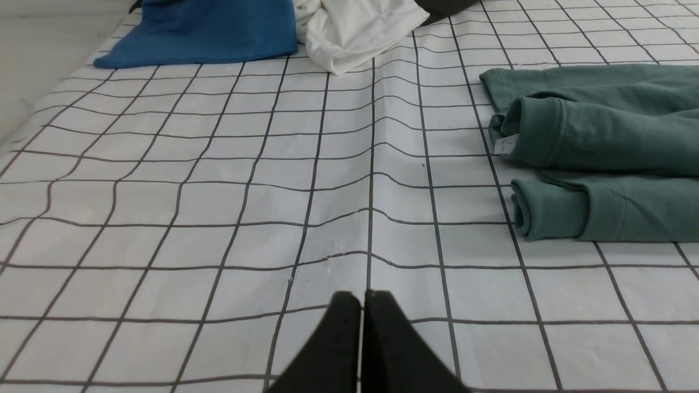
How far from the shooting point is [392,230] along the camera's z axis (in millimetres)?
318

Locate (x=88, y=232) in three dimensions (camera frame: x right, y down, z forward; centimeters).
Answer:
(-17.7, 2.0, 33.4)

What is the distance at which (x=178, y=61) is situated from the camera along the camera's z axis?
21.51 inches

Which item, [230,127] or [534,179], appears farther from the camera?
[230,127]

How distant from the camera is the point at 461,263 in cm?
29.8

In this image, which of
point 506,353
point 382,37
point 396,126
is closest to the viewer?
point 506,353

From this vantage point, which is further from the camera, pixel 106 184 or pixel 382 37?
pixel 382 37

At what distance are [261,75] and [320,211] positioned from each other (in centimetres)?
23.6

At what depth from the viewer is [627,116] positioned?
0.32m

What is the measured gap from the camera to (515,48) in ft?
1.75

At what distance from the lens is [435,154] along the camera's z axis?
390 millimetres

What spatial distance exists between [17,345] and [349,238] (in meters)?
0.19

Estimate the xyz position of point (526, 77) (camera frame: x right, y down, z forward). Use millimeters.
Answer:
(164, -118, 465)

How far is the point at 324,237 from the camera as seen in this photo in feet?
1.04

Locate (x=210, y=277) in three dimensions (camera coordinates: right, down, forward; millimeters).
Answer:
(-85, 45, 299)

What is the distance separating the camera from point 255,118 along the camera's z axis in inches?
17.65

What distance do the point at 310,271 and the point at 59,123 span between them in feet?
0.98

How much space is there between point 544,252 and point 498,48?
30.9cm

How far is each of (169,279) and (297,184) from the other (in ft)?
0.37

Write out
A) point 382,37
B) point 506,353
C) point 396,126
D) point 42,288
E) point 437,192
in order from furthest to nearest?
point 382,37 → point 396,126 → point 437,192 → point 42,288 → point 506,353

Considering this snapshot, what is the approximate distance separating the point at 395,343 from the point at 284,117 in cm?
37.9

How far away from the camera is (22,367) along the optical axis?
0.26 meters

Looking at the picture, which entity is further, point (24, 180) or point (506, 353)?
point (24, 180)
